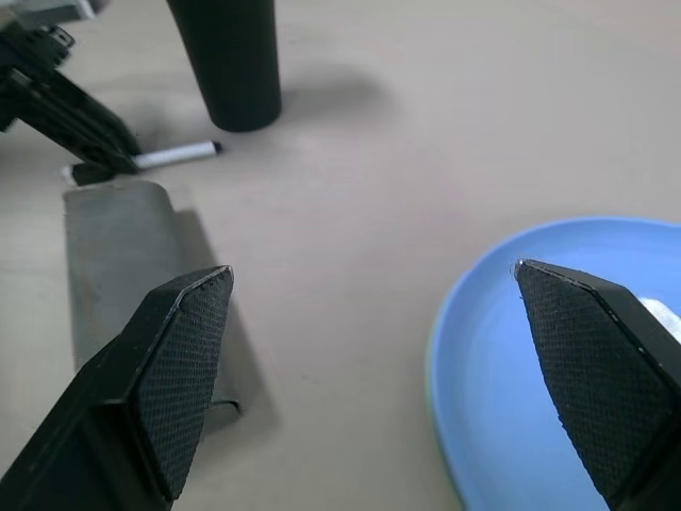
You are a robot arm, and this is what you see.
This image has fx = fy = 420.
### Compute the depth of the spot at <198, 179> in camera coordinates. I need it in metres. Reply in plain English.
From the viewpoint of this photo, the spot at <198, 179> is 0.287 m away.

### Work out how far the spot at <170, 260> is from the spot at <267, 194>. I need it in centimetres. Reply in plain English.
The real-world distance between the spot at <170, 260> and the spot at <267, 194> is approximately 8.5 cm.

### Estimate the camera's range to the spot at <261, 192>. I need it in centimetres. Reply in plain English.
Along the camera's viewing axis, the spot at <261, 192> is 27.6 cm out.

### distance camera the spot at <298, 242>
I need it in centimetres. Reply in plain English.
The range from the camera to the spot at <298, 242> is 24.5 cm.

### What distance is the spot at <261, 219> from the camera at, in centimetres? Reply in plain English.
The spot at <261, 219> appears at a camera distance of 26.0 cm.

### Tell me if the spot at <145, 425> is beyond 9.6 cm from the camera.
No.

